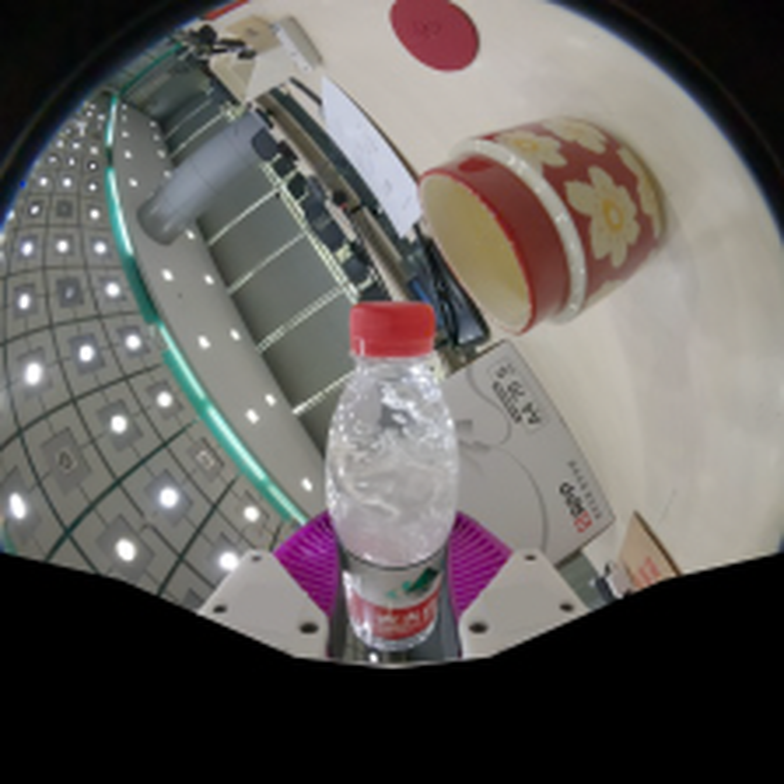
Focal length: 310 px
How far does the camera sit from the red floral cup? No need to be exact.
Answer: It's about 3 inches away.
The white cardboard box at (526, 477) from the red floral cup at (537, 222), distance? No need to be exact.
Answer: It comes to 14 inches.
